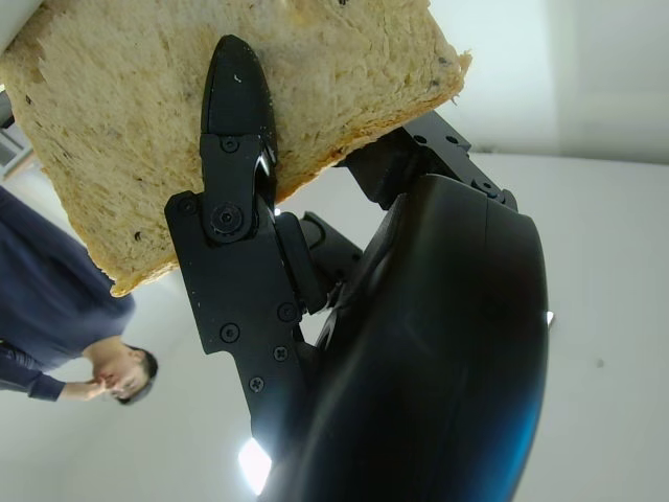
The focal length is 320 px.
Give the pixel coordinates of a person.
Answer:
(63,345)

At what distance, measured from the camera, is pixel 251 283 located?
7.7 centimetres

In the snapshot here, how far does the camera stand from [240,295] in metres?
0.08

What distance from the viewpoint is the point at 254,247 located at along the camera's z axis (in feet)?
0.26
